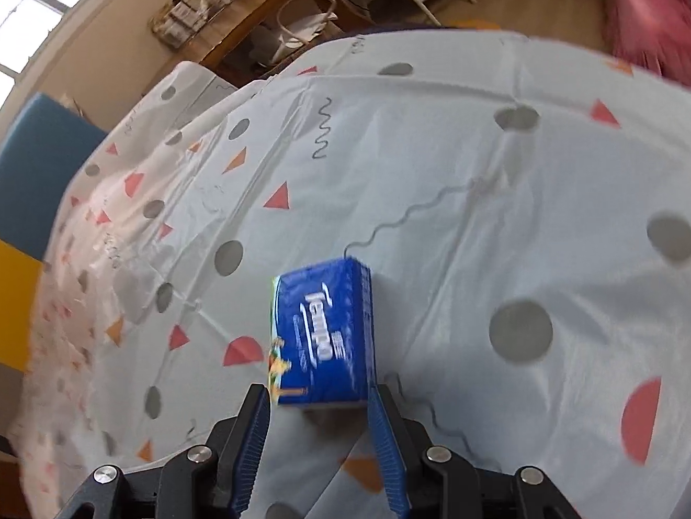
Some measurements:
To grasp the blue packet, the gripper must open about 1.9 inches.
